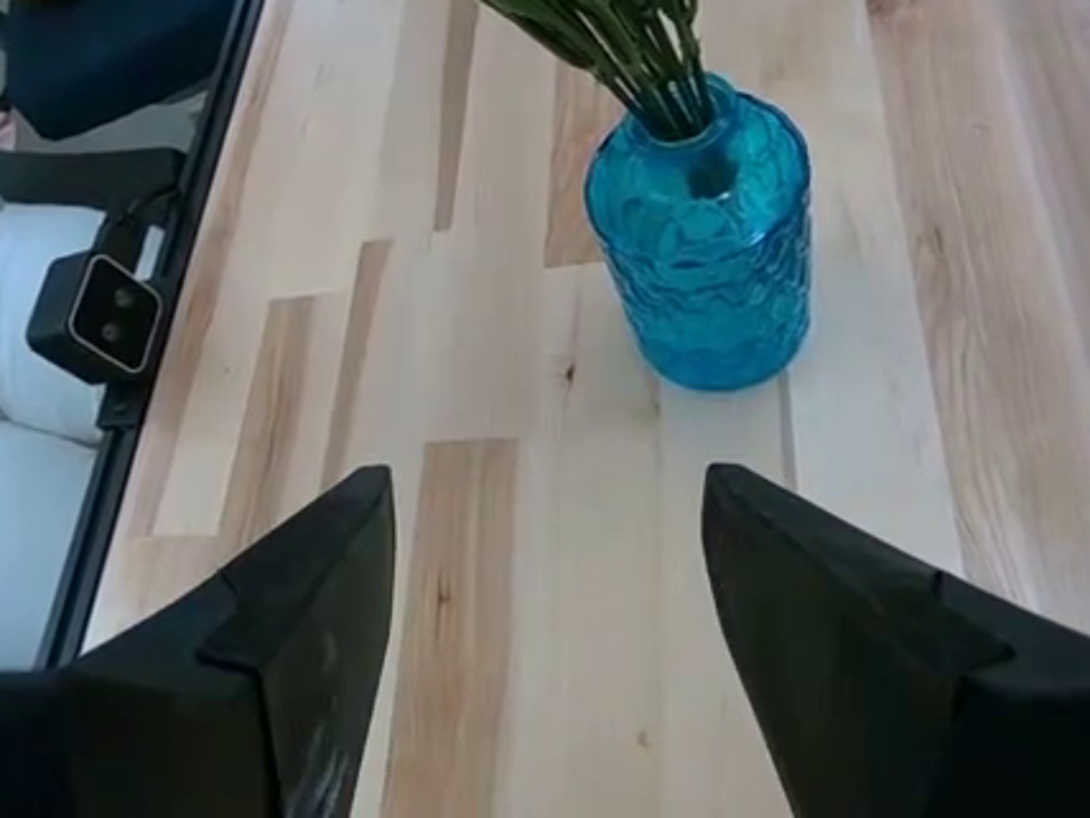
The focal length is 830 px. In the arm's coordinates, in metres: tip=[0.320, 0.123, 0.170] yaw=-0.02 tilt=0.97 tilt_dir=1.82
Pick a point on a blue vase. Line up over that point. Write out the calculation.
Blue vase: pixel (696, 202)
Spot straight below the gripper: (715, 714)
Gap right in the image ≈ 0.024 m (measured in the arm's xy plane; from this camera angle, the point appears left of the landing spot)
Gap up in the image ≈ 0.111 m
Image right, in the arm's axes = (cos(yaw), sin(yaw)) = (cos(-0.02), sin(-0.02)) = (1.000, -0.020)
Image up, in the arm's axes = (-sin(yaw), cos(yaw)) = (0.020, 1.000)
Move = gap right · image right + gap up · image up = 0.024 · (1.000, -0.020) + 0.111 · (0.020, 1.000) = (0.026, 0.111) m
New position = tip + move = (0.320, 0.123) + (0.026, 0.111) = (0.346, 0.234) m
Distance to move = √(0.026² + 0.111²) = 0.114 m
Lined up already (within 0.02 m)? 0.114 ≥ 0.02, so no
